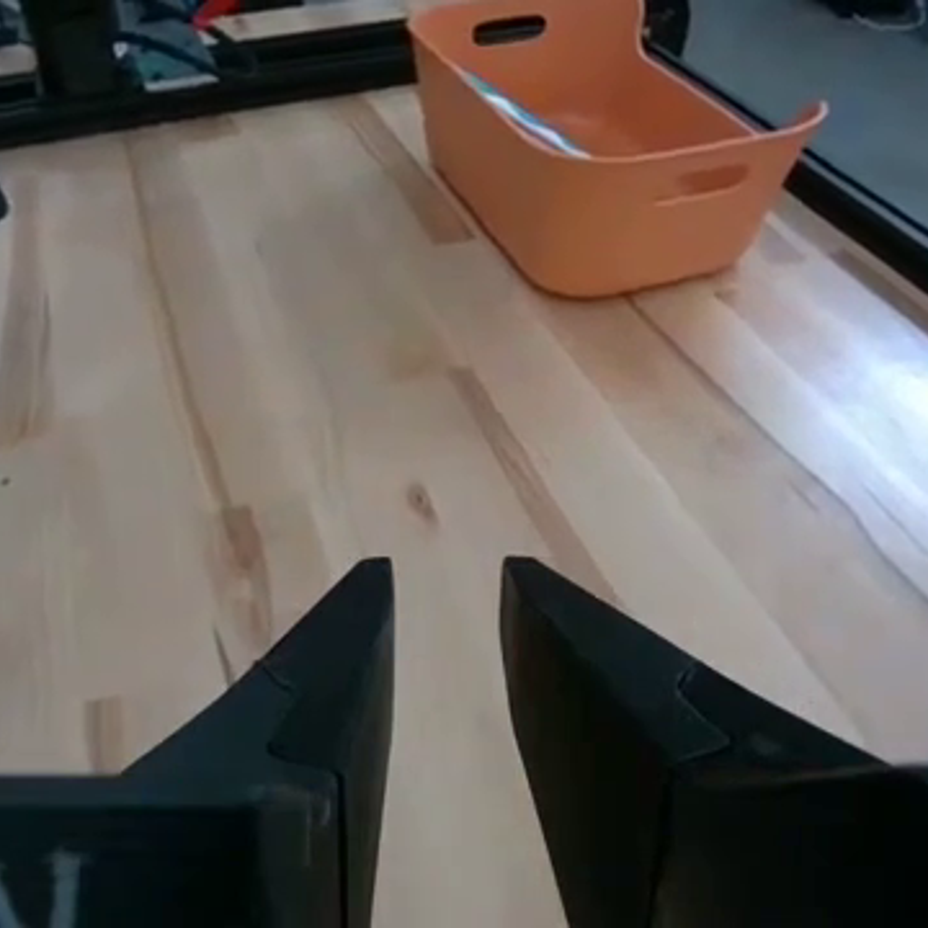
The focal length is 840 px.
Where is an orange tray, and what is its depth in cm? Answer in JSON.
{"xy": [627, 217], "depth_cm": 36.1}
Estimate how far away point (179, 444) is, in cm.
33.9
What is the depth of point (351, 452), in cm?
33.5
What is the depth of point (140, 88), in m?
0.539
